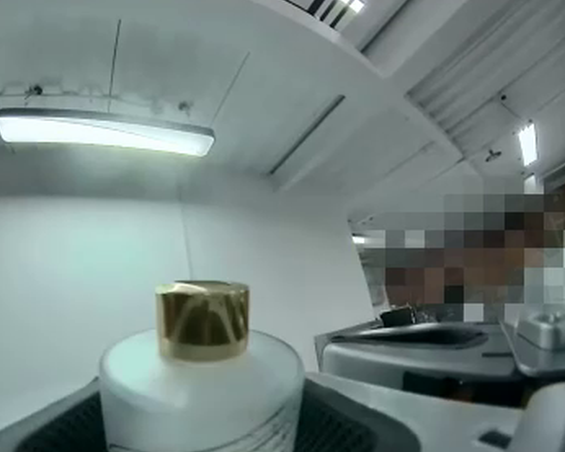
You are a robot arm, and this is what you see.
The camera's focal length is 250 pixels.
Question: Check the photo: how much farther is the surface at <255, 170> than the surface at <120, 139>? Use a full sentence.
Answer: Seen from the camera, the surface at <255, 170> lies further off than the surface at <120, 139> by about 1.36 metres.

Question: The surface at <412, 134> or the surface at <136, 199>, farther from camera? Use a full sentence.
Answer: Measured from the camera, the farther of the surface at <412, 134> and the surface at <136, 199> is the surface at <412, 134>.

Question: What is the distance between the camera and the surface at <149, 257>? Use a full sentence.
Answer: The surface at <149, 257> is at a depth of 1.49 metres.

Question: If you measured straight from the surface at <347, 84> to the surface at <149, 257> with a ruler, what would you get? Use a full sentence.
Answer: Measured point to point, the surface at <347, 84> and the surface at <149, 257> are 1.74 metres apart.

Question: i need the depth for the surface at <347, 84>
Use a full sentence.
Answer: Along the camera's viewing axis, the surface at <347, 84> is 1.57 metres out.

